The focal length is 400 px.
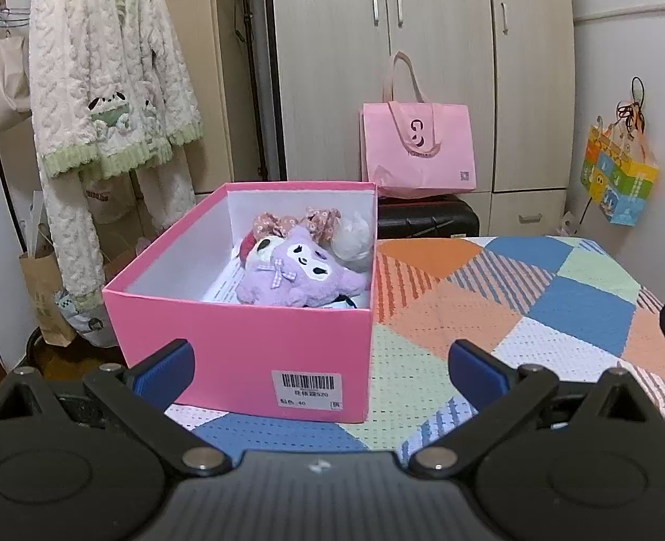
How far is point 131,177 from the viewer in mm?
1223

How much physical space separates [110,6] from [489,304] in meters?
1.003

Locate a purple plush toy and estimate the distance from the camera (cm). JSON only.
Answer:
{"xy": [297, 271], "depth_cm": 35.4}

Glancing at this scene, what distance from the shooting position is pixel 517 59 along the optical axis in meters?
1.046

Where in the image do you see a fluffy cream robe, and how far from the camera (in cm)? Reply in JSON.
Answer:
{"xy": [100, 82], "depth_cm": 70.6}

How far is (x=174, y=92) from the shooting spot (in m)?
0.972

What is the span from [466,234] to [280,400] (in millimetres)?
890

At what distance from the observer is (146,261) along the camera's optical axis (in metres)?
0.329

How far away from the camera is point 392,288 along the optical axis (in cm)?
47.5

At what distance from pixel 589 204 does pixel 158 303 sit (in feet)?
4.593

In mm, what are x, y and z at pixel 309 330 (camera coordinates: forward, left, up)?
(250, 15, -38)

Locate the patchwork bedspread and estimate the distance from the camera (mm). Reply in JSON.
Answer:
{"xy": [499, 294], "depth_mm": 444}

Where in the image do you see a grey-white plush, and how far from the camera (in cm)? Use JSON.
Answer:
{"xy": [355, 236], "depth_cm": 45.4}

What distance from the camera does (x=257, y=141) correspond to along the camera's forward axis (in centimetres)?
138.7

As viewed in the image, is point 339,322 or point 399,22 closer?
point 339,322

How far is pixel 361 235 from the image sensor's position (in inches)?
17.97

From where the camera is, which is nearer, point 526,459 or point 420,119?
point 526,459

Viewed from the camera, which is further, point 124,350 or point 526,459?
point 124,350

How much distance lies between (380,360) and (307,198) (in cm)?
23.9

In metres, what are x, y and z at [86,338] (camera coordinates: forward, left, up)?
(1.108, 0.800, -0.233)

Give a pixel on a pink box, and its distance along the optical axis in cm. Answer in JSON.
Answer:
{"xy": [254, 342], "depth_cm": 26.1}

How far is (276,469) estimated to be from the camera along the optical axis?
0.185 feet
